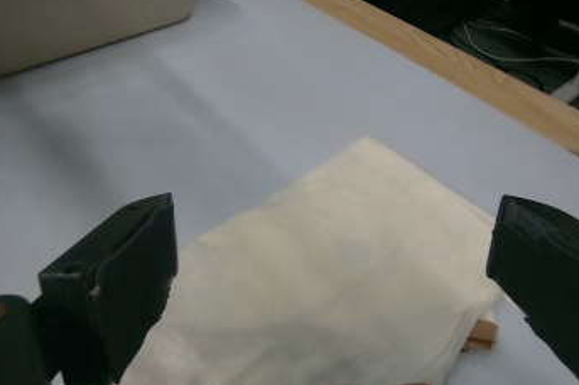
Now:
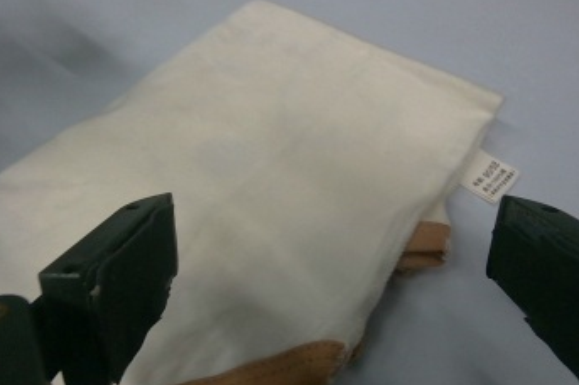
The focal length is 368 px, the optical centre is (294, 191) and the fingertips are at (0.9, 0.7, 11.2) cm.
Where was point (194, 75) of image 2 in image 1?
[328, 187]
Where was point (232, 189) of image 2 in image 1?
[356, 275]
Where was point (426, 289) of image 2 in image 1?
[479, 365]
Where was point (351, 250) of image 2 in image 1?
[437, 330]
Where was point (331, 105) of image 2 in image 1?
[420, 227]
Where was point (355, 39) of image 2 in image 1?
[437, 182]
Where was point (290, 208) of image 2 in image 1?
[395, 295]
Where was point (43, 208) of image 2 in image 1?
[231, 265]
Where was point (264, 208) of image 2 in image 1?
[378, 292]
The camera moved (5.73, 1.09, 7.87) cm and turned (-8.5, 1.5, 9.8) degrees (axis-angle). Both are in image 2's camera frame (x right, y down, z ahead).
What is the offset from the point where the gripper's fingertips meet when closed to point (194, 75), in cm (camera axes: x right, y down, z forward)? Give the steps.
Same point in image 1: (328, 187)
Lens distortion: small
Corrected for the turn = (328, 187) rotated by (8.5, -1.5, -9.8) degrees = (313, 127)
Disparity in x = 313 - 194 = 119 px
Pixels from centre = 313 - 294 = 19 px
Depth = (focal length × move right - pixels from centre × move ahead) / disparity = (368 × 5.73 - 19 × 7.87) / 119 = (2108.64 - 149.53) / 119 = 1959.11 / 119 = 16.5 cm
Right of the camera = (x - centre x) × depth / focal length = (194 - 294) × 16.5 / 368 = -4.5 cm
Down from the camera = (y - centre y) × depth / focal length = (75 - 191) × 16.5 / 368 = -5.2 cm
Offset = (right, down, depth) - fingertips = (-4.5, -5.2, 16.5) - (0.9, 0.7, 11.2) = (-5.4, -5.9, 5.3) cm
Between the fingers? no
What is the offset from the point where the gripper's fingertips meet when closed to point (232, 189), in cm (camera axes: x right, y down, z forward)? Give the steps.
Same point in image 1: (356, 275)
Lens distortion: small
Corrected for the turn = (356, 275) rotated by (8.5, -1.5, -9.8) degrees = (353, 208)
Disparity in x = 353 - 232 = 121 px
Pixels from centre = 353 - 294 = 59 px
Depth = (focal length × move right - pixels from centre × move ahead) / disparity = (368 × 5.73 - 59 × 7.87) / 121 = (2108.64 - 464.33) / 121 = 1644.31 / 121 = 13.6 cm
Right of the camera = (x - centre x) × depth / focal length = (232 - 294) × 13.6 / 368 = -2.3 cm
Down from the camera = (y - centre y) × depth / focal length = (189 - 191) × 13.6 / 368 = -0.1 cm
Offset = (right, down, depth) - fingertips = (-2.3, -0.1, 13.6) - (0.9, 0.7, 11.2) = (-3.2, -0.8, 2.4) cm
Between the fingers? no
